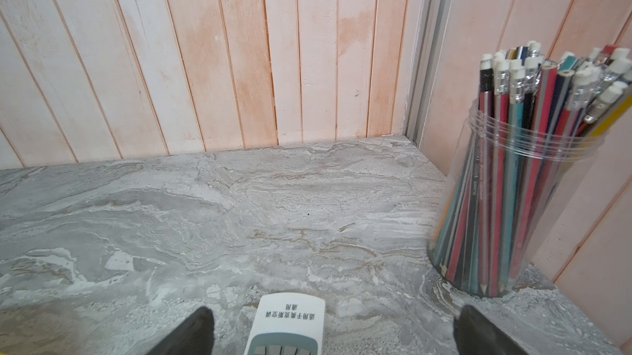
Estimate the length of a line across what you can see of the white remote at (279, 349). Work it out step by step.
Physical size ≈ 5.4 cm
Edges: (246, 347), (321, 353)
Size in the image = √((321 - 246)² + (353 - 347)²) = 75 px
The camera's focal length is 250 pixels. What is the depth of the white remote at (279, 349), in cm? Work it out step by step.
Distance = focal length · physical size / size in the image = 250 · 5.4 / 75 = 18.0 cm
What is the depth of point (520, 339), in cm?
20.2
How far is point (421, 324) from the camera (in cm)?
21.0
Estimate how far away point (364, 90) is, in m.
0.493
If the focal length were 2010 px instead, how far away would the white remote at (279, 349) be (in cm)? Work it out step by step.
Distance = focal length · physical size / size in the image = 2010 · 5.4 / 75 = 144.7 cm
